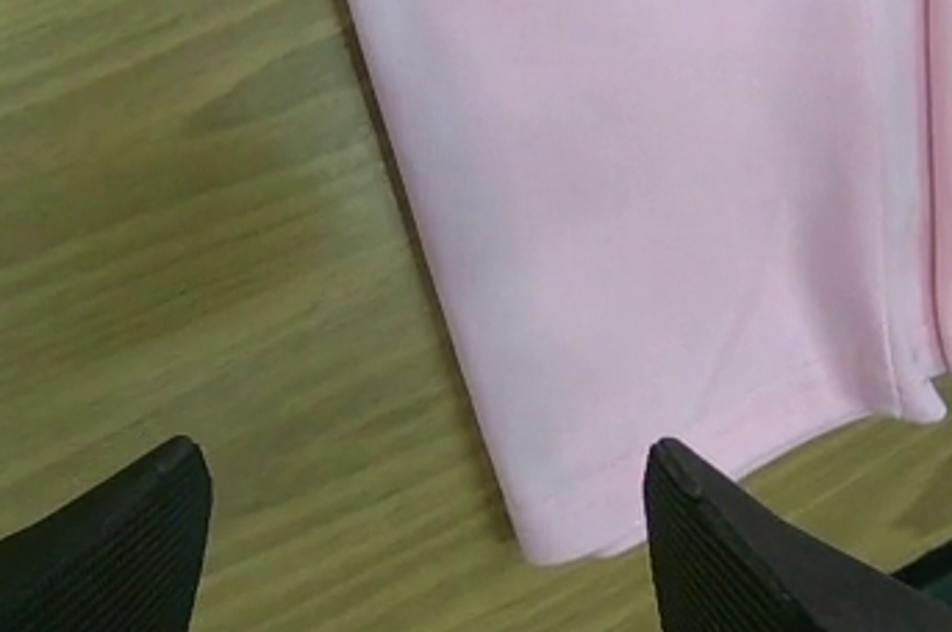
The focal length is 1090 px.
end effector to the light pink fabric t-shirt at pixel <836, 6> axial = 116 mm
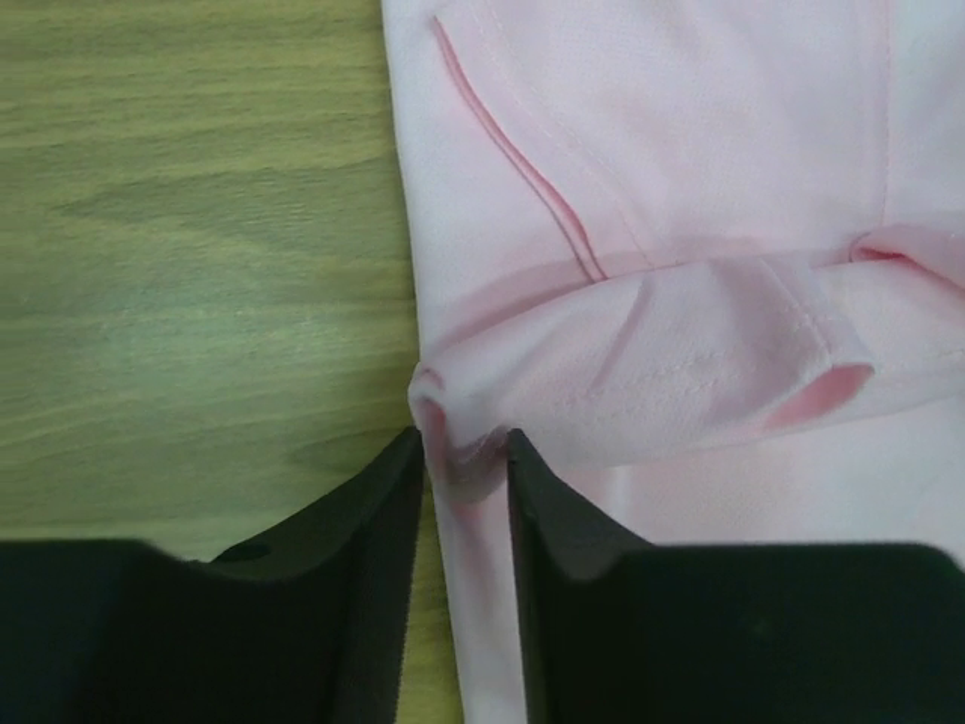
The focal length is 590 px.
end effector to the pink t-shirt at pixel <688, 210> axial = 58 mm
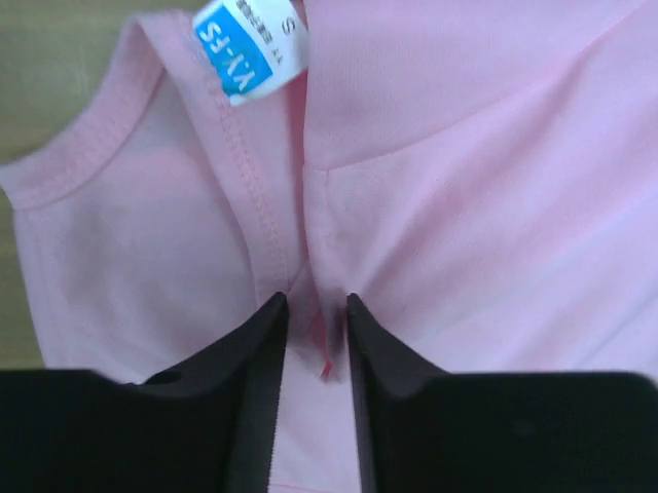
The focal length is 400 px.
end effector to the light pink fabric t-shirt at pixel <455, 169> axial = 31 mm
